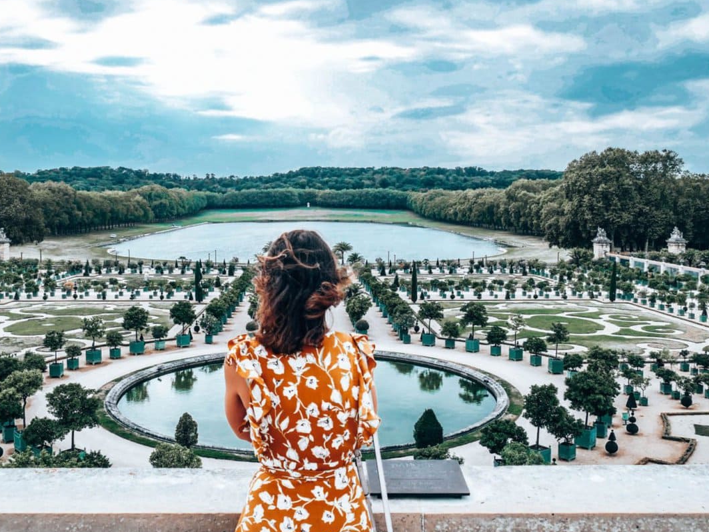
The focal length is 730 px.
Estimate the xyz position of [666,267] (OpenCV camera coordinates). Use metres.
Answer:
(21.66, 0.06, 51.11)

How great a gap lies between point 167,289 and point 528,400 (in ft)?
102

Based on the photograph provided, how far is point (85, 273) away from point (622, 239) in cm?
4382

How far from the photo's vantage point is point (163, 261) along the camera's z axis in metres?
63.2

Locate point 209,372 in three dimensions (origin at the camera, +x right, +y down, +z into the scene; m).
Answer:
(-5.04, 3.69, 25.15)

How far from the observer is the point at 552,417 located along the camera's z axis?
16.0 m

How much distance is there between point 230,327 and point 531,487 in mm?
30110

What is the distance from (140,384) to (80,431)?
5533 mm

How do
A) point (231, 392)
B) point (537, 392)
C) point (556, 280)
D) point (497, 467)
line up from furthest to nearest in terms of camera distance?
point (556, 280), point (537, 392), point (497, 467), point (231, 392)

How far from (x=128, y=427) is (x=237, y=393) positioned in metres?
17.1

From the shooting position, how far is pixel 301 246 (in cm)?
265

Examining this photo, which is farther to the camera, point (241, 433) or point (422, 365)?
point (422, 365)

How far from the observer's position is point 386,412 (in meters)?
20.8

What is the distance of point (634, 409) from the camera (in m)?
20.0

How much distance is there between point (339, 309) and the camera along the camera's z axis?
126 feet

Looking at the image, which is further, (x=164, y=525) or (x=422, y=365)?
(x=422, y=365)

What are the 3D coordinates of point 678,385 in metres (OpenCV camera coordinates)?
(9.51, 3.49, 21.69)

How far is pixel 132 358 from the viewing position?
84.9ft

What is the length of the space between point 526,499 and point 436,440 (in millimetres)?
13709

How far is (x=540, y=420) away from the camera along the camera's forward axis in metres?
16.2

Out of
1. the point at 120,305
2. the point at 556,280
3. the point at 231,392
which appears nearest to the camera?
the point at 231,392

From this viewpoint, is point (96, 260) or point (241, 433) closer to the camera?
point (241, 433)

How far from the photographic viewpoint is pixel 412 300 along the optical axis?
40259 mm
